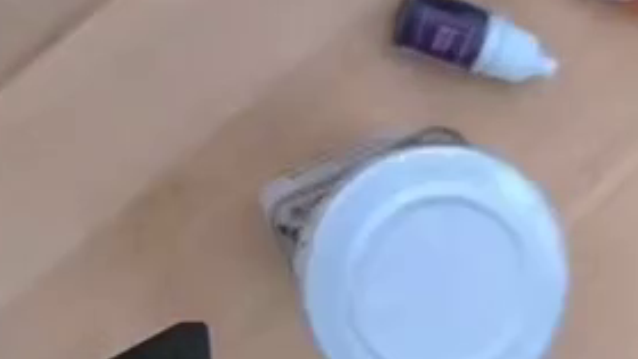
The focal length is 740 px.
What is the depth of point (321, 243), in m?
0.125
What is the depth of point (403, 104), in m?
0.229
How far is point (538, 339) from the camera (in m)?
0.132
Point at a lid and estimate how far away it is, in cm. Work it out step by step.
Location: (437, 248)
Edge pixels: (302, 280), (565, 280)
Span in pixels = 565 − 302 = 263 px
Actual span ≈ 4.7 cm
Distance from the camera = focal length × actual span / span in pixels = 740 × 4.7 / 263 = 13.2 cm
